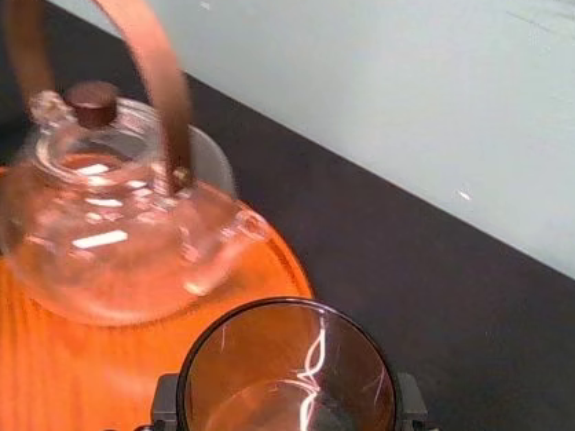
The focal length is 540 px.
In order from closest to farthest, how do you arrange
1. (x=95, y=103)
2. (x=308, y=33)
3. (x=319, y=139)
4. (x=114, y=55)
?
(x=95, y=103) → (x=308, y=33) → (x=319, y=139) → (x=114, y=55)

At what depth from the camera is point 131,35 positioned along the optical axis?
0.745 feet

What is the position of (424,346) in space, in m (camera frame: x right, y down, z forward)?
(0.080, 0.077, 0.319)

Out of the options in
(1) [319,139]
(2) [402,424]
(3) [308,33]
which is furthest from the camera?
(1) [319,139]

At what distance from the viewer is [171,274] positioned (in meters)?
0.291

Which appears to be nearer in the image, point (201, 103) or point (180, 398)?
point (180, 398)

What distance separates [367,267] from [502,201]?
4.21 inches

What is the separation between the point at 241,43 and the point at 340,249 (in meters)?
0.232

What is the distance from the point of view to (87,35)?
66.5cm

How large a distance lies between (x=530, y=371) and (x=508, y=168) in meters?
0.134

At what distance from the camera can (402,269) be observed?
36.7cm

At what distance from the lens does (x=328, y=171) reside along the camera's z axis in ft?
1.479

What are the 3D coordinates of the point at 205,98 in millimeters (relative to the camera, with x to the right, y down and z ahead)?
(-82, -117, 541)

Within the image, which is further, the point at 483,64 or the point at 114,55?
the point at 114,55

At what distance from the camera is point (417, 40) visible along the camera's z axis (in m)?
0.370

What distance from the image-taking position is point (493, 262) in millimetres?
375

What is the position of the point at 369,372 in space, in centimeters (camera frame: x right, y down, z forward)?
(2.7, 5.3, 18.2)

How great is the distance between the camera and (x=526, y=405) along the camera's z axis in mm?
291

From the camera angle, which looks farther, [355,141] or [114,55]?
[114,55]

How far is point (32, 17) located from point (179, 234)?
0.463 ft

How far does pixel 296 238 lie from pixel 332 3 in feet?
0.580

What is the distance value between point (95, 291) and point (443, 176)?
0.259 m

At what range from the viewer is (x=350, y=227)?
15.65 inches
